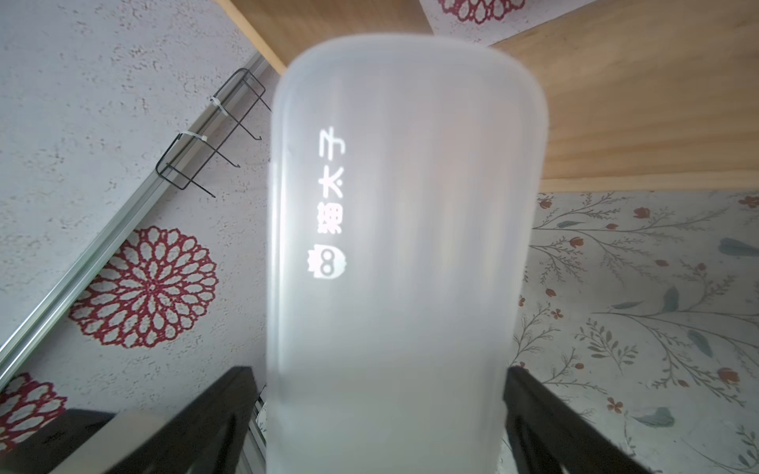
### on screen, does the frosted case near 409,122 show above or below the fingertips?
Above.

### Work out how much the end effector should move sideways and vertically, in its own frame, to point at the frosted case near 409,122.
Right by 0.9 centimetres; up by 8.0 centimetres.

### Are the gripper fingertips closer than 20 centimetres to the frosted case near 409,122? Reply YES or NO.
YES.

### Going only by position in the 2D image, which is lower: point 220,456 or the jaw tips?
Point 220,456.

